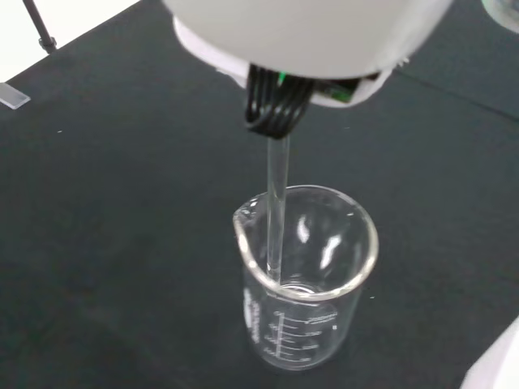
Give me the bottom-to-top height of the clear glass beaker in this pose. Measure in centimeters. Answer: roughly 9.8 cm
